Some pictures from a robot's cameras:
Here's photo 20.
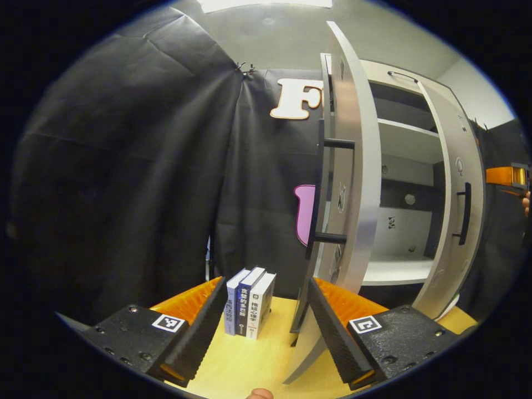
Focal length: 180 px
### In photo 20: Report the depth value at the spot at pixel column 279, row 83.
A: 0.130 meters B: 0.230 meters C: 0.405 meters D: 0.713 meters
D: 0.713 meters

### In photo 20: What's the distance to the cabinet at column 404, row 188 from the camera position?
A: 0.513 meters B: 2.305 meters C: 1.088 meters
A: 0.513 meters

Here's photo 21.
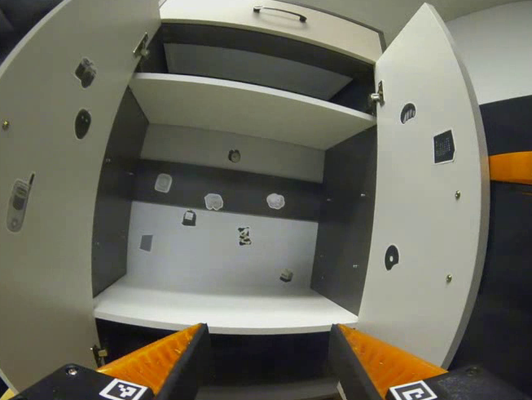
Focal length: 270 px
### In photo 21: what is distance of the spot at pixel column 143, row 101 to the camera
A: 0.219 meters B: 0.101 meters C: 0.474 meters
C: 0.474 meters

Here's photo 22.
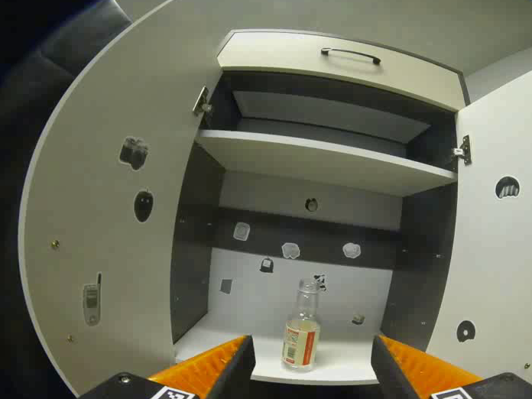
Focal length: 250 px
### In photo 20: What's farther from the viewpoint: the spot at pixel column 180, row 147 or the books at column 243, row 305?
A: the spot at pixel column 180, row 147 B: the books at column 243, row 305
A: the spot at pixel column 180, row 147

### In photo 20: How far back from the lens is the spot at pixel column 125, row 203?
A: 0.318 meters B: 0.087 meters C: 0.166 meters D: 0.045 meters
A: 0.318 meters

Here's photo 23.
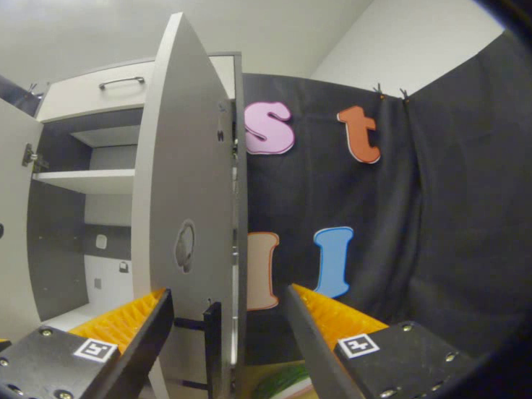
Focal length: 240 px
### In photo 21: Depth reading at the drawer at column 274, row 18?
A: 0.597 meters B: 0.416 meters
B: 0.416 meters

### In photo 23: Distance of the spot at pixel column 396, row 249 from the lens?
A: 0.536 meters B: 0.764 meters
B: 0.764 meters

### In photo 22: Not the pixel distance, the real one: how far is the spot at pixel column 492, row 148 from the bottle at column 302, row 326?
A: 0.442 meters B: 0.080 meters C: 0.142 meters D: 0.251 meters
A: 0.442 meters

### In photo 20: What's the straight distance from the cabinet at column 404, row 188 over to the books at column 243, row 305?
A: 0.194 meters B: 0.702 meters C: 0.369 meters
B: 0.702 meters

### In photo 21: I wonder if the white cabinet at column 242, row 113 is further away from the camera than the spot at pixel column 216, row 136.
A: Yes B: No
B: No

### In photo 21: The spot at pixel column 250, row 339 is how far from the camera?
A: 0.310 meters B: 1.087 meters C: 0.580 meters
C: 0.580 meters

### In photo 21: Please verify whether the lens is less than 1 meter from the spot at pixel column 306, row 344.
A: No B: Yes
B: Yes

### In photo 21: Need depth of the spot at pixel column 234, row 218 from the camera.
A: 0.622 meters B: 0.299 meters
A: 0.622 meters

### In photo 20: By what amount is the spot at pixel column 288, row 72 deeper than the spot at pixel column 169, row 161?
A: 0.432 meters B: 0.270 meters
B: 0.270 meters

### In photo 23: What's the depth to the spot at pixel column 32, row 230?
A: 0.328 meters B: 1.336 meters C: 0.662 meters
A: 0.328 meters

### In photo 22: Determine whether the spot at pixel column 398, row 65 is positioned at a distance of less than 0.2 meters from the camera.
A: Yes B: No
B: No

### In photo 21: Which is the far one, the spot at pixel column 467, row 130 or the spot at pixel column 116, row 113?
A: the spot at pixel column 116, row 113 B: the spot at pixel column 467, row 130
A: the spot at pixel column 116, row 113

